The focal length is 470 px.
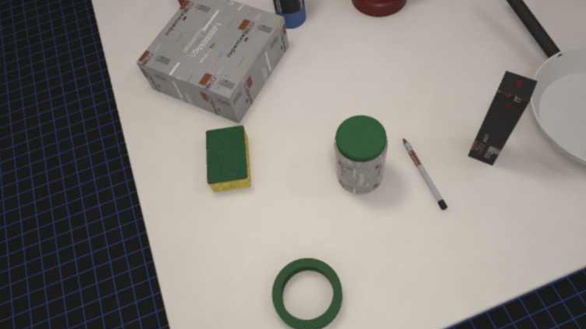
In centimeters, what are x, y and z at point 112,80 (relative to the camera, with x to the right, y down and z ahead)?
(-35.1, -16.3, 93.5)

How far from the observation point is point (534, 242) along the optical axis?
27.51 inches

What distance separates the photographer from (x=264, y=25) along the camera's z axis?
0.851m

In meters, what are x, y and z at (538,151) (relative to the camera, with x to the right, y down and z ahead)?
(0.404, -0.021, 0.766)

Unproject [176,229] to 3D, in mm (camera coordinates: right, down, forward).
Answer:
(-189, 106, 776)

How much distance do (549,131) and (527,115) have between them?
45 millimetres

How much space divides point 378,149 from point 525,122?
311 millimetres

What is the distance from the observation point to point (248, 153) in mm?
817

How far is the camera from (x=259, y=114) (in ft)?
2.823

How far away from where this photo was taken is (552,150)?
0.763 meters

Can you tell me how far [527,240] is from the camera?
0.702 meters

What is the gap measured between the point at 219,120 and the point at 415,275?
0.433 meters

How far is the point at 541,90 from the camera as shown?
2.635 ft

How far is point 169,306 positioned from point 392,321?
331 mm

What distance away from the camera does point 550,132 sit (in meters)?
0.775

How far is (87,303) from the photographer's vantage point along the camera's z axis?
1365mm

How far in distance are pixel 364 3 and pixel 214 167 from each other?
43.8 cm
